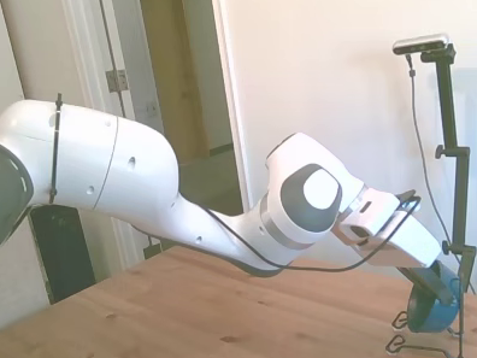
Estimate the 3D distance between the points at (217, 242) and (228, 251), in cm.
2.3
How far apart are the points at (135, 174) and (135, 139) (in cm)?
3.7
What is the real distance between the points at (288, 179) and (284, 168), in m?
0.036
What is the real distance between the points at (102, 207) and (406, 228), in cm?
38.0
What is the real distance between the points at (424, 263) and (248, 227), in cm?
23.9
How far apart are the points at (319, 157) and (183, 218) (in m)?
0.213
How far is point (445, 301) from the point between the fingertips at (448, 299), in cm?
1.4
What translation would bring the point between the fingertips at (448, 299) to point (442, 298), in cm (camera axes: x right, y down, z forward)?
-1.3, -0.5, -1.1
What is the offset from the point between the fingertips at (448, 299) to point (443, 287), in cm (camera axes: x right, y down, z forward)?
-1.1, -2.1, -1.0
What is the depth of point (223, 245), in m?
0.647
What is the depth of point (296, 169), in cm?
63.6
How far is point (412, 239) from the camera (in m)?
0.621
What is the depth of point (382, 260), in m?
0.738
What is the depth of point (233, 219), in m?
0.684
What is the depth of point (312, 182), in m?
0.616
